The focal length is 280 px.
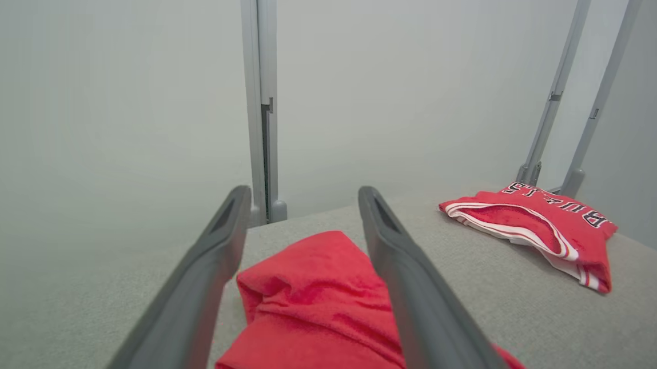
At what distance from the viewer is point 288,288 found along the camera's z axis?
0.212m

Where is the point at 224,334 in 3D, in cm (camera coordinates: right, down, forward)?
(-8.9, 12.9, 23.7)

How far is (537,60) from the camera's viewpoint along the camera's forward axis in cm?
90.3

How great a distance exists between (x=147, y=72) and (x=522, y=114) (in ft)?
3.692

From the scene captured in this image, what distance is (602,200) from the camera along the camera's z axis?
957 millimetres

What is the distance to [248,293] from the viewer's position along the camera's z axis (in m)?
0.237

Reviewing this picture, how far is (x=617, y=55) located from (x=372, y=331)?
45.96 inches

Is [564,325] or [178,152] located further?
[178,152]

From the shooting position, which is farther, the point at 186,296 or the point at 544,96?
the point at 544,96

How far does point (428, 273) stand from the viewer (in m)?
0.069

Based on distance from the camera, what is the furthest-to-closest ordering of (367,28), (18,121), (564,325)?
(367,28)
(18,121)
(564,325)

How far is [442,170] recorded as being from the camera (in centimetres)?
92.4

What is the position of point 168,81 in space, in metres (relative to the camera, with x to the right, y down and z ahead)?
(-0.294, -0.189, 0.489)

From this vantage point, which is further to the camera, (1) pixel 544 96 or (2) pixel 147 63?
(1) pixel 544 96

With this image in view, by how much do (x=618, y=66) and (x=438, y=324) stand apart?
1.219 metres

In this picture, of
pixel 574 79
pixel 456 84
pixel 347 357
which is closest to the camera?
pixel 347 357

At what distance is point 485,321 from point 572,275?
0.150 m

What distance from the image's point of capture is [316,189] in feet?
2.441

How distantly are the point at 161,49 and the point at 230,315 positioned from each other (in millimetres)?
462

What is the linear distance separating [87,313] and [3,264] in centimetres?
45.5

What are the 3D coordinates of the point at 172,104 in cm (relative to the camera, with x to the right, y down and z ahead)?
(-29.5, -15.1, 50.7)

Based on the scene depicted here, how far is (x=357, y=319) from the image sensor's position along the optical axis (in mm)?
180

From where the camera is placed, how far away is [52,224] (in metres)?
0.492
